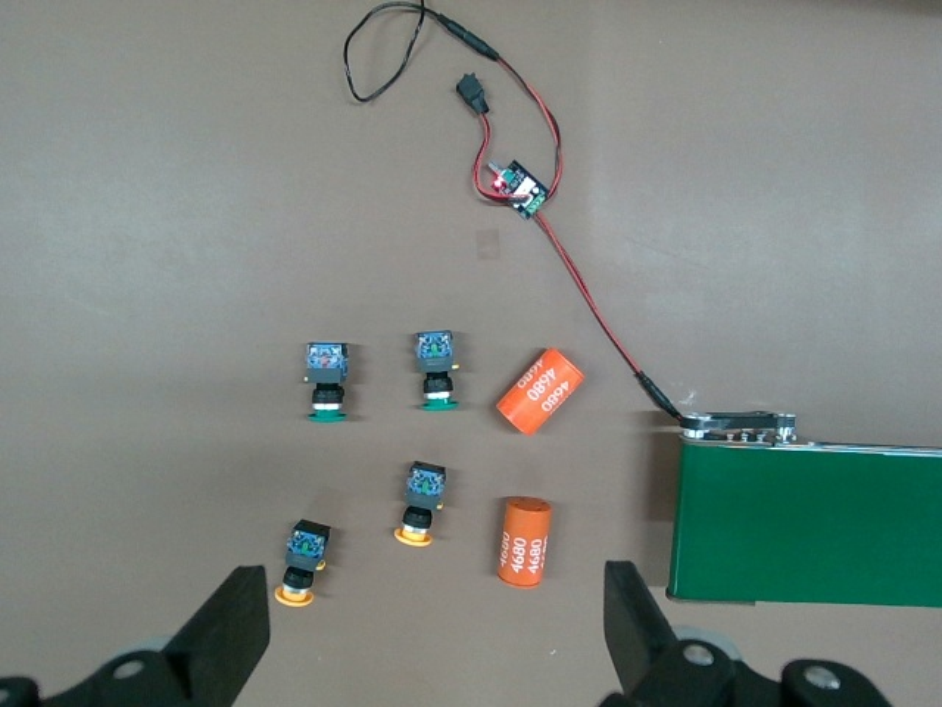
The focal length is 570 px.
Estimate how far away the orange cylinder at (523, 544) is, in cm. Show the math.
Real span ~ 8.7 cm
Opposite edges: (518, 587), (530, 498)
Span in the image = sqrt((530 - 518)**2 + (587 - 498)**2) = 90 px
Distance = focal length * real span / span in the image = 570 * 8.7 / 90 = 55.1 cm
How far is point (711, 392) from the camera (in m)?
0.589
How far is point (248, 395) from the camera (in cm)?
58.0
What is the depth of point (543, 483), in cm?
59.7
